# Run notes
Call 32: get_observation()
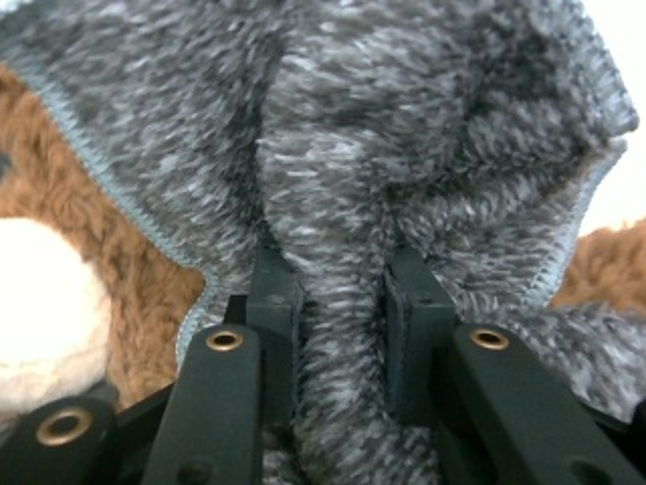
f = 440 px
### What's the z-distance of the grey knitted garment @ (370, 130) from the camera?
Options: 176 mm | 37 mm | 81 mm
81 mm

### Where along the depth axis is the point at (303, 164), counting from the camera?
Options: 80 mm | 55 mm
80 mm

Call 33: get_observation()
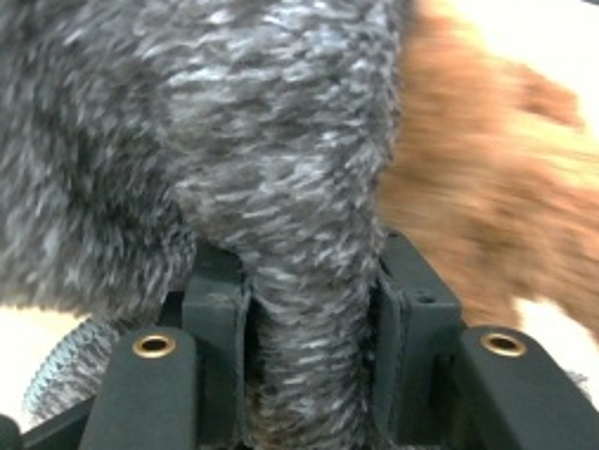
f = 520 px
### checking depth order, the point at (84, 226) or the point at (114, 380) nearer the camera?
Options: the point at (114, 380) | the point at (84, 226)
the point at (114, 380)

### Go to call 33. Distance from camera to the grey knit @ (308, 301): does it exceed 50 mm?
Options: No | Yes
Yes

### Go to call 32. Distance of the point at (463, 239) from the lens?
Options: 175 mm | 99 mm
99 mm

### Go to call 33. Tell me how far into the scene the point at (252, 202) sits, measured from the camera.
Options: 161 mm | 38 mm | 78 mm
78 mm

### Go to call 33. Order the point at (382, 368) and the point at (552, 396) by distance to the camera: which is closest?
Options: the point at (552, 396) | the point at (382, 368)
the point at (552, 396)

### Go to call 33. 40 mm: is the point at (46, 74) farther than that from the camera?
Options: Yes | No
Yes

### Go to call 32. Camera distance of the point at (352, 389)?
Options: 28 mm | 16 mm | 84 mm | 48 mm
84 mm

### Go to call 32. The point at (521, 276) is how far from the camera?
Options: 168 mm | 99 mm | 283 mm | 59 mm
99 mm

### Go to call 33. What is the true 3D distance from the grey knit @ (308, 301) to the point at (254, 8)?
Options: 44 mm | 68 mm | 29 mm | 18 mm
44 mm

